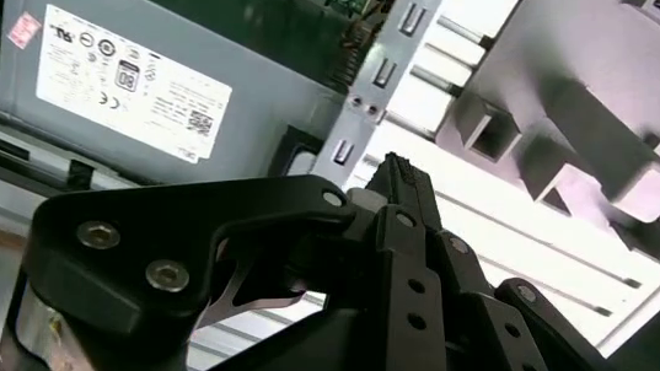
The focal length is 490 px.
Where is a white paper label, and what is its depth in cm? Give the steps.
Location: (102, 78)
Endpoints: (40, 49), (218, 127)
Size in pixels = sqrt((218 - 40)^2 + (127 - 49)^2) = 194 px
Actual size: about 7.8 cm
Distance from the camera = focal length * actual size / size in pixels = 490 * 7.8 / 194 = 19.7 cm
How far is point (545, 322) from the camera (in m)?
0.113
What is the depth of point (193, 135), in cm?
21.9
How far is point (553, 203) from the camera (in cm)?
36.3
